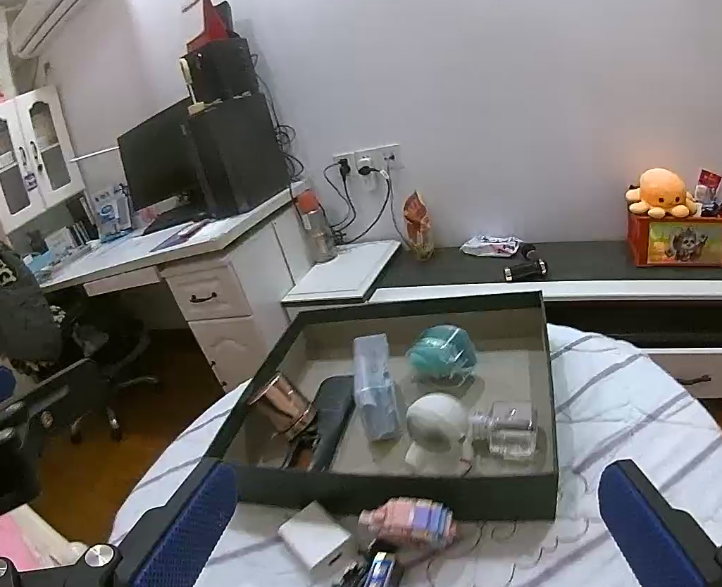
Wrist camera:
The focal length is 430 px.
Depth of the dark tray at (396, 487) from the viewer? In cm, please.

26.9 cm.

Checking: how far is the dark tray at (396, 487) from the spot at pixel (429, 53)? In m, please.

About 1.317 m apart.

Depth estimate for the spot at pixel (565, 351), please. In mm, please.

Roughly 403 mm.

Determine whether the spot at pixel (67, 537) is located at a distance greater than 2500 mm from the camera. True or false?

False

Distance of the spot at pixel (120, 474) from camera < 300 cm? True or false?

True

